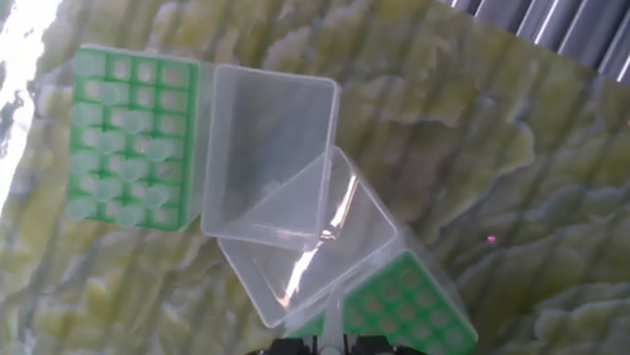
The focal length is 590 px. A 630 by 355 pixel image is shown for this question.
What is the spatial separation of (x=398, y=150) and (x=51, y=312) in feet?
1.248

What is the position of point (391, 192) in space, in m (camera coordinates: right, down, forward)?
(0.072, 0.014, 0.545)

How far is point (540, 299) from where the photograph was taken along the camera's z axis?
1.796ft

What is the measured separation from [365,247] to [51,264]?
310mm

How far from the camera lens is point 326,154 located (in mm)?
437

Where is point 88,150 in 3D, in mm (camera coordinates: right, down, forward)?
(-160, -19, 426)

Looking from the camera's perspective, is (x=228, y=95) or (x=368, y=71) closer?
(x=228, y=95)

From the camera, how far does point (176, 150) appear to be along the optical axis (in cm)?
42.2

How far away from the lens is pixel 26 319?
1.990 feet

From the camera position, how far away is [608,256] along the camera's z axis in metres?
0.534

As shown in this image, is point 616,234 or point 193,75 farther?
point 616,234

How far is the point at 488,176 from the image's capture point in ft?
1.750

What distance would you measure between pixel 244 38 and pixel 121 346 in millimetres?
328

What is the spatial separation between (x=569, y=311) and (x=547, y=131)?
0.565 ft

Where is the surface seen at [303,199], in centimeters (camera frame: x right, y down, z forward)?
(-0.9, 1.7, 46.4)

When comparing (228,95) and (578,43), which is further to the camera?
(578,43)

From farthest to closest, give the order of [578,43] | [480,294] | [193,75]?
[480,294] → [578,43] → [193,75]

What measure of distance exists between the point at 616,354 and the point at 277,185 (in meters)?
0.363

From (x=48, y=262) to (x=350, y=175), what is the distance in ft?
1.021

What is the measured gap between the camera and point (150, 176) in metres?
0.424

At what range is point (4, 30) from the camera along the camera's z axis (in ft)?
1.828

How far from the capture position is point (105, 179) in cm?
42.7

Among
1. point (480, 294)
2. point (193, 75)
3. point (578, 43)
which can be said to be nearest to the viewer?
point (193, 75)
